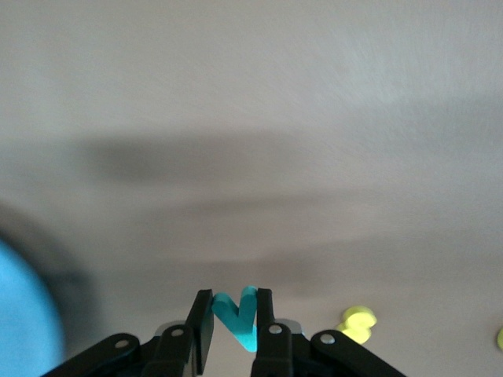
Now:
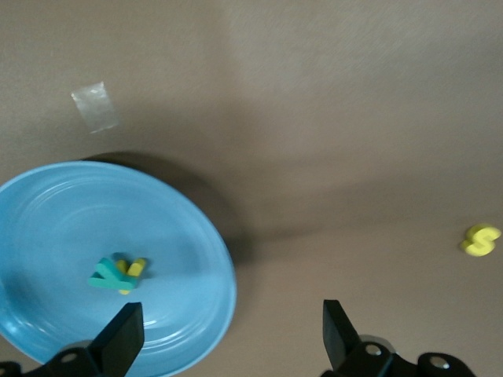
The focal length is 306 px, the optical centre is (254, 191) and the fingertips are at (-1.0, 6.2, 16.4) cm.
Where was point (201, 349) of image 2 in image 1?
out of view
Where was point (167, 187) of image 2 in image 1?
out of view
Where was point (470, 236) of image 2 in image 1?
[345, 319]
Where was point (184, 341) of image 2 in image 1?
out of view
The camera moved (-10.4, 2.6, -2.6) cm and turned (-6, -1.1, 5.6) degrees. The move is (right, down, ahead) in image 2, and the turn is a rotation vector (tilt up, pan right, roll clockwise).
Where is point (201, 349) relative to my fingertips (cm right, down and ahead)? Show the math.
In image 1: out of view, so can't triangulate
Estimated depth ~ 25.2 cm
Right of the camera = (x - centre x) * depth / focal length = (201 - 254) * 25.2 / 306 = -4.4 cm
Down from the camera = (y - centre y) * depth / focal length = (349 - 191) * 25.2 / 306 = 13.0 cm
Offset = (right, down, depth) - fingertips = (-4.4, 13.0, 25.2) - (-1.0, 6.2, 16.4) = (-3.4, 6.8, 8.8) cm
Is that point where the fingertips would close? no
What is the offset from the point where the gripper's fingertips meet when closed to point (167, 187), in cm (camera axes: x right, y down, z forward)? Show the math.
In image 1: out of view, so can't triangulate
Estimated depth ~ 20.3 cm
Right of the camera = (x - centre x) * depth / focal length = (167 - 254) * 20.3 / 306 = -5.8 cm
Down from the camera = (y - centre y) * depth / focal length = (187 - 191) * 20.3 / 306 = -0.3 cm
Offset = (right, down, depth) - fingertips = (-5.8, -0.3, 20.3) - (-1.0, 6.2, 16.4) = (-4.8, -6.5, 3.9) cm
Is that point where the fingertips would close? no
